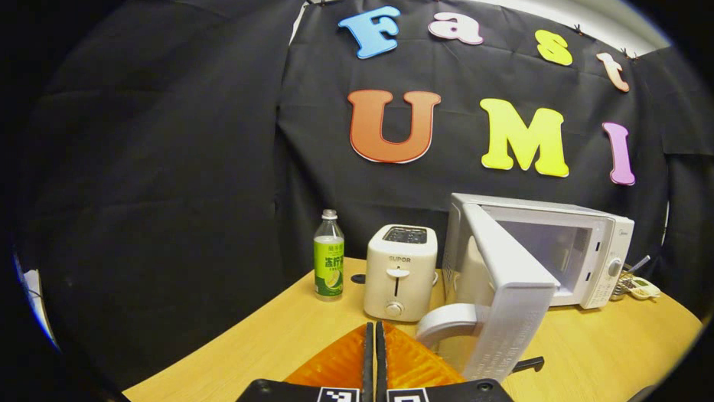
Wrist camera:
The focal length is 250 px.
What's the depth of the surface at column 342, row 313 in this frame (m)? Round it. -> Maybe 0.41 m.
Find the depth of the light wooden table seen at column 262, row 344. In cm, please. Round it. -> The depth is 30 cm.
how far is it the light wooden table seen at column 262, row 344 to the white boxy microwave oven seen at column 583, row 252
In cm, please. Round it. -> Just about 64 cm.
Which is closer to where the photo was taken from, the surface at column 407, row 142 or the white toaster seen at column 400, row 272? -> The white toaster seen at column 400, row 272 is the nearer one.
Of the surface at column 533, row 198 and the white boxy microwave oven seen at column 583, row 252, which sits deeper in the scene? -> The surface at column 533, row 198 is deeper.
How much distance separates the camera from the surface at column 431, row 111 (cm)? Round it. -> I'd say 75 cm.
